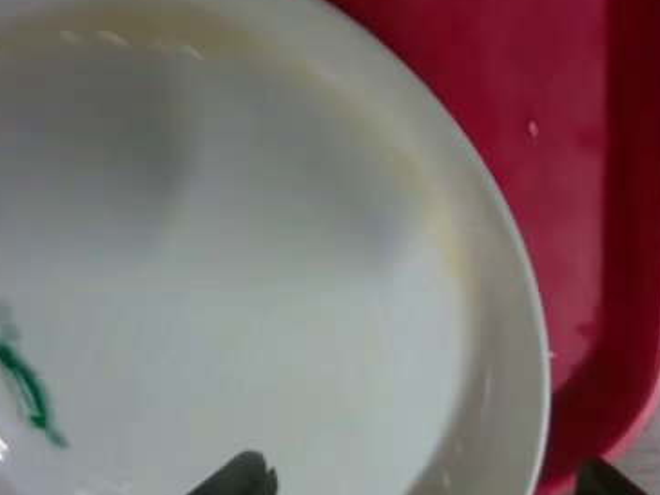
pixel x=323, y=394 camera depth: 158mm
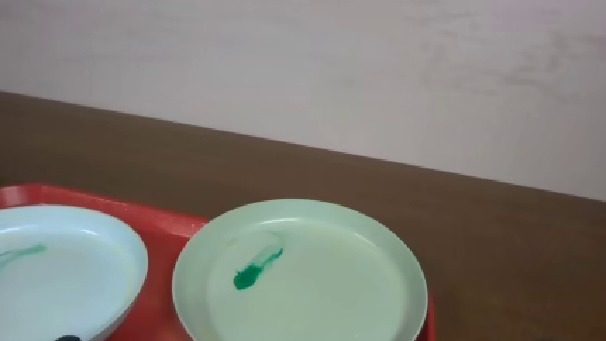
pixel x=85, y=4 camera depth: 638mm
